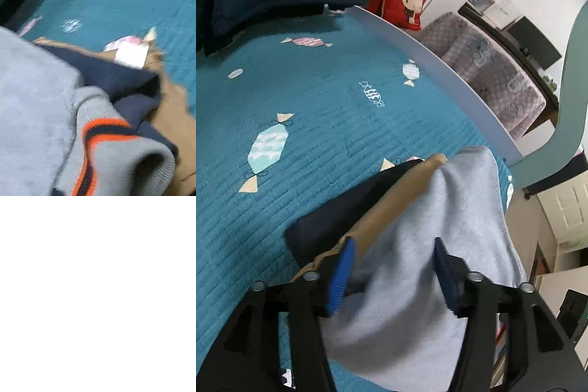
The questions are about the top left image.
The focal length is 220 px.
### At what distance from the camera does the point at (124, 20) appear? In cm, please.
45.0 centimeters, roughly.

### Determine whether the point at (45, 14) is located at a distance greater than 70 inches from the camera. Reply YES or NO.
NO

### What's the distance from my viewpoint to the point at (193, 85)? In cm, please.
Approximately 27.5 centimeters.

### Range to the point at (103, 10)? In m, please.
Roughly 0.531 meters.

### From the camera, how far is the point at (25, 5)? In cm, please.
The point at (25, 5) sits about 104.2 centimeters away.

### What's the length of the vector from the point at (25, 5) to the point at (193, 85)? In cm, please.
I get 103.4 centimeters.

